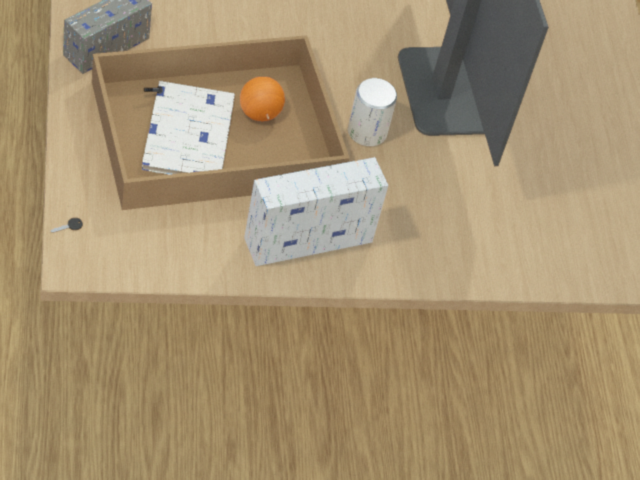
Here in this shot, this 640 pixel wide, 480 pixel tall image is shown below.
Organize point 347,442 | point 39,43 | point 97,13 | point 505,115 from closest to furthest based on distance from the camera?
point 505,115
point 97,13
point 347,442
point 39,43

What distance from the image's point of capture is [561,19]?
128.02 inches

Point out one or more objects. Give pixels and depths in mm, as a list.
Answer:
- monitor [491,65]: 2822 mm
- can [372,112]: 2894 mm

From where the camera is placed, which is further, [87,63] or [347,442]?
[347,442]

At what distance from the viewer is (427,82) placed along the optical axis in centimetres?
307.8

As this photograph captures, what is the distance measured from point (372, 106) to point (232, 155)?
10.44 inches

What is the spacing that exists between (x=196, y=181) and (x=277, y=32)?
0.459 metres

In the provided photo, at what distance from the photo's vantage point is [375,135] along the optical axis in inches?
115.92

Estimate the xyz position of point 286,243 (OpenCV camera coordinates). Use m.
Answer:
(-0.057, 0.006, 2.746)

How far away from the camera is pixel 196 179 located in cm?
278.5

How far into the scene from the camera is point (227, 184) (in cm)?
281.8

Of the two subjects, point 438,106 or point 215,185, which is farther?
point 438,106

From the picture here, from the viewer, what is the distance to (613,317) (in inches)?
149.72

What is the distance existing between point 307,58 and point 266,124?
0.151 m

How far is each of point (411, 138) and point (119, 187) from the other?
1.841 ft

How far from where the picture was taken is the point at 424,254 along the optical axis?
2.838 metres

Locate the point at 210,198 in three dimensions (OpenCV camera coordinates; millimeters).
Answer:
(-191, -72, 2838)

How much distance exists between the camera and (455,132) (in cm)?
301.2
